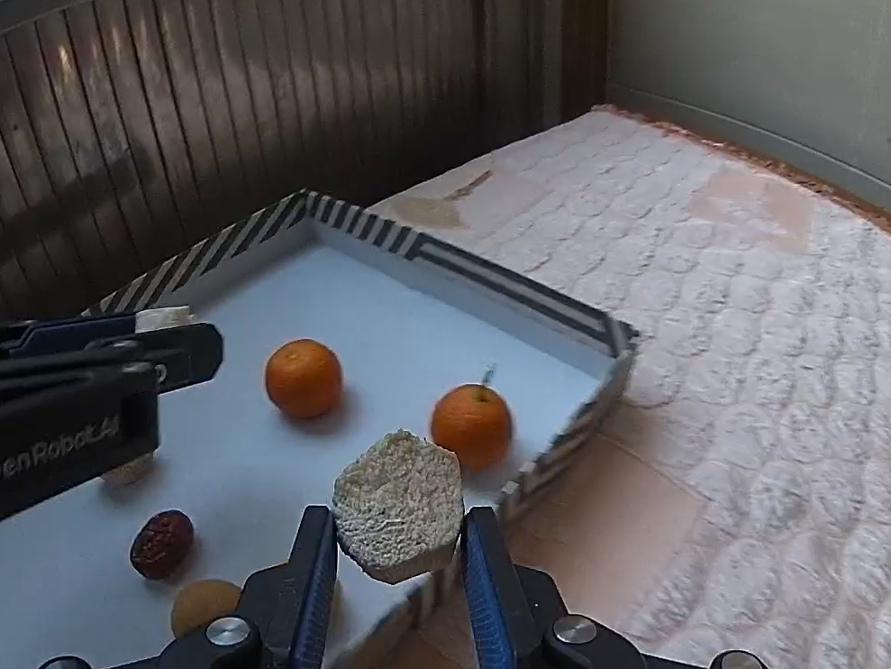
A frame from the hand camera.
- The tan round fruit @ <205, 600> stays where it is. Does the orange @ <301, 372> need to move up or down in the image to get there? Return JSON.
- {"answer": "down"}
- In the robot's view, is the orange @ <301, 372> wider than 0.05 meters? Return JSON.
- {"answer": false}
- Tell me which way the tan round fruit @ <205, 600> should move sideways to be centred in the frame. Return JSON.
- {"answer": "right"}
